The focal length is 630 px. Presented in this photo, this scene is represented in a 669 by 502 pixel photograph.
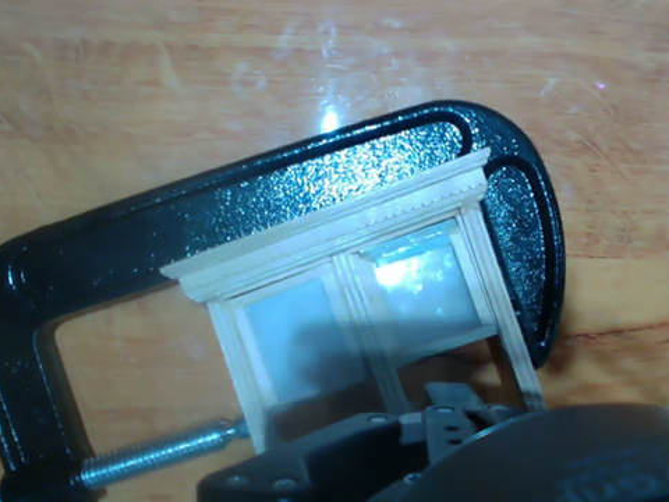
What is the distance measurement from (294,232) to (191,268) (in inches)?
1.99

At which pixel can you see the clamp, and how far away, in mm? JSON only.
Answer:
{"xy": [234, 209], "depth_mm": 309}

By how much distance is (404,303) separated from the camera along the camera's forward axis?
306mm

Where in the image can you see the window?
(360, 301)

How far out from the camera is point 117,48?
321 mm

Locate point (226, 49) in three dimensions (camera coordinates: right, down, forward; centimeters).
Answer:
(-5.5, -10.2, 32.1)

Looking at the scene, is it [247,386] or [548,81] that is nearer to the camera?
[247,386]

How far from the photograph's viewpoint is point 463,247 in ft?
0.991

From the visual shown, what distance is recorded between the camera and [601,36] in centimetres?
32.2

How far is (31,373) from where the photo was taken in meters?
0.308

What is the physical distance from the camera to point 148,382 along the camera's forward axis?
324mm

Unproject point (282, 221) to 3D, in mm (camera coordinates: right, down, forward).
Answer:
(-26, -15, 310)

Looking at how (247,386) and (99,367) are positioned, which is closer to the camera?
(247,386)

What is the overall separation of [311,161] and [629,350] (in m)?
0.190

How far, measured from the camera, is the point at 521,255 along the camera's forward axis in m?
0.306

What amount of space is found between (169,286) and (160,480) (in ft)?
0.327

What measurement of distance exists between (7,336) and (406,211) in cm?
20.2

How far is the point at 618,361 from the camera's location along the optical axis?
0.325 meters
